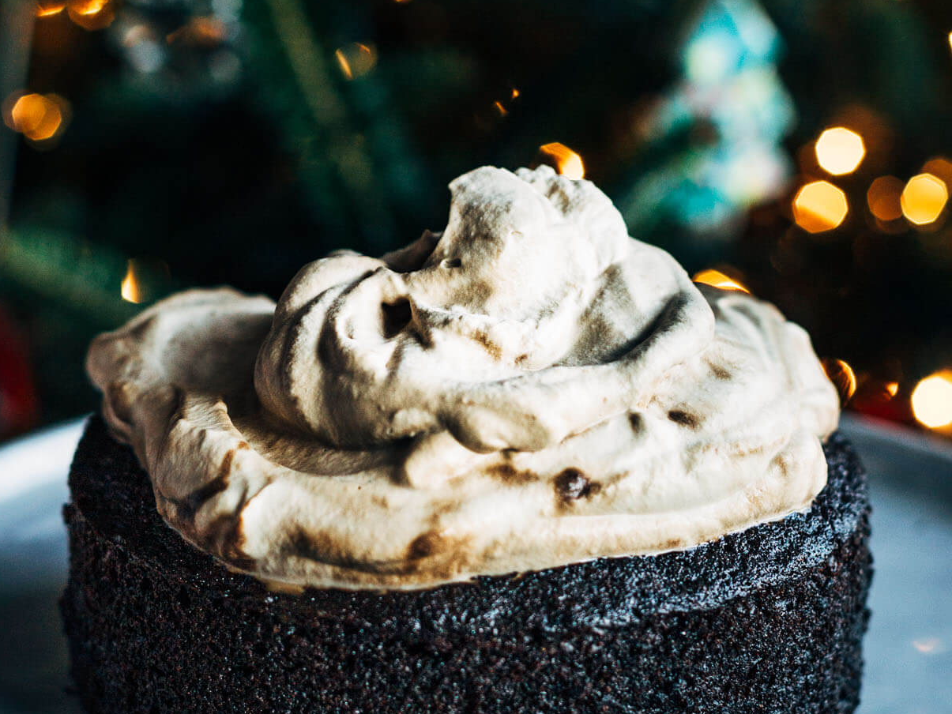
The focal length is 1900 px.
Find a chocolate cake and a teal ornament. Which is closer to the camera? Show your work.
Chocolate cake: pixel (469, 546), depth ≈ 37.0 cm
Teal ornament: pixel (716, 125), depth ≈ 52.9 cm
Comparison: 37.0 < 52.9
Closer: chocolate cake
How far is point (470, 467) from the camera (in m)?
0.373
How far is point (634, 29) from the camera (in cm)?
54.3
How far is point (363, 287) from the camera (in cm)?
40.1
